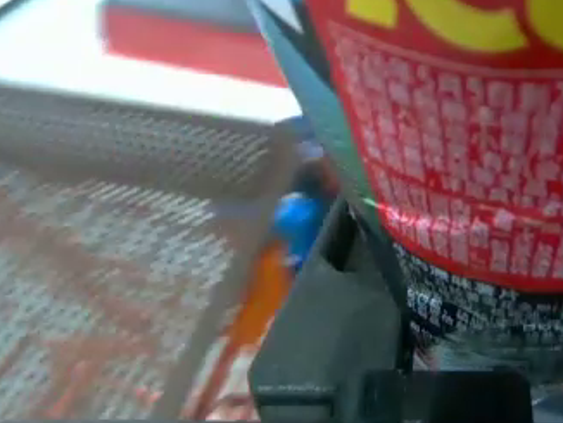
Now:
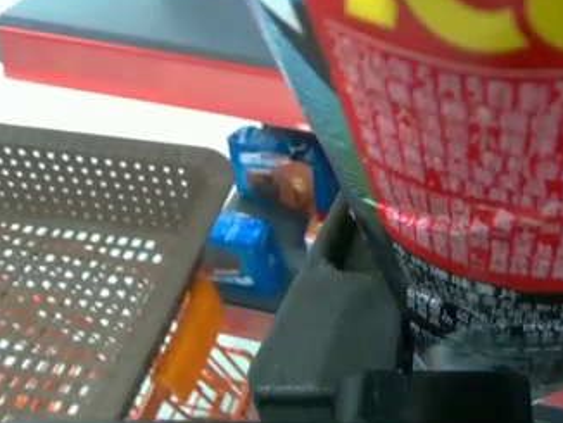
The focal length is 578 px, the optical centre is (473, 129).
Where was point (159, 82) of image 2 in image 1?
[239, 61]
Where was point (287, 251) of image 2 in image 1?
hidden
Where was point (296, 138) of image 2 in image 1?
hidden
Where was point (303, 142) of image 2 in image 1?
hidden
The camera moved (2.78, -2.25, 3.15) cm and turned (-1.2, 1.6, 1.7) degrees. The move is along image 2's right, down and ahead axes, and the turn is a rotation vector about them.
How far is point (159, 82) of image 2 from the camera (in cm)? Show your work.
Same point in image 1: (239, 61)
Lens distortion: small
With the camera's turn undone = (239, 61) rotated by (1.2, -1.6, -1.7) degrees = (217, 55)
Disparity in x = 217 - 159 = 58 px
Pixels from centre = 217 - 473 = -256 px
Depth = (focal length × move right - pixels from centre × move ahead) / disparity = (578 × 2.78 - (-256) × 3.15) / 58 = (1606.84 - (-806.4)) / 58 = 2413.24 / 58 = 41.6 cm
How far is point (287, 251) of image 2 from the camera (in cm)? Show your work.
Same point in image 1: hidden, so can't triangulate
Depth by eye ≈ 75.4 cm
